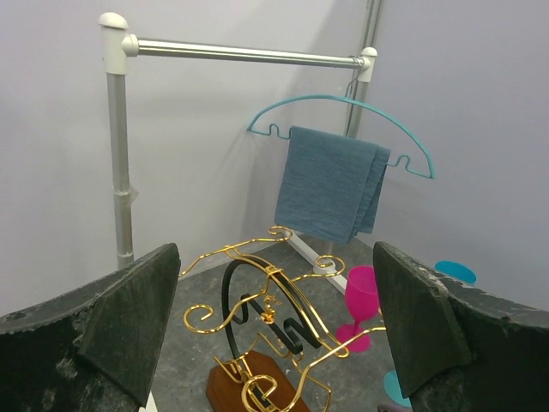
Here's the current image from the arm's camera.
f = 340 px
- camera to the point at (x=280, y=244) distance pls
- Looks like 39.9 inches.
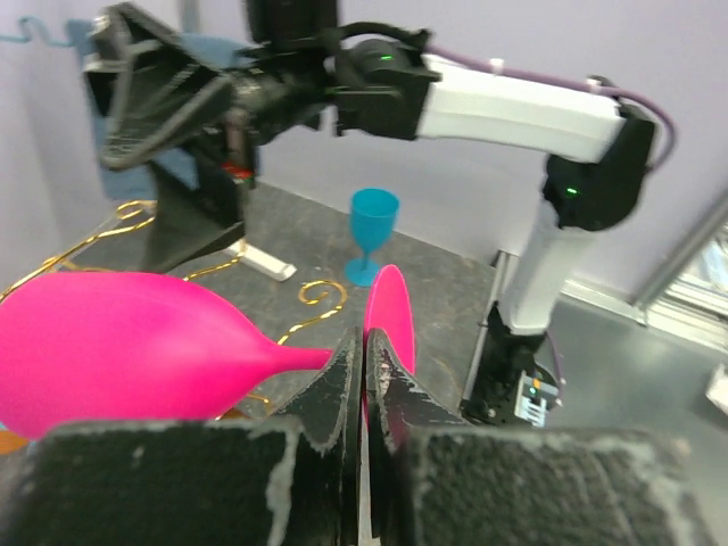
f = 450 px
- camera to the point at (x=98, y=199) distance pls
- Looks like 30.9 inches.
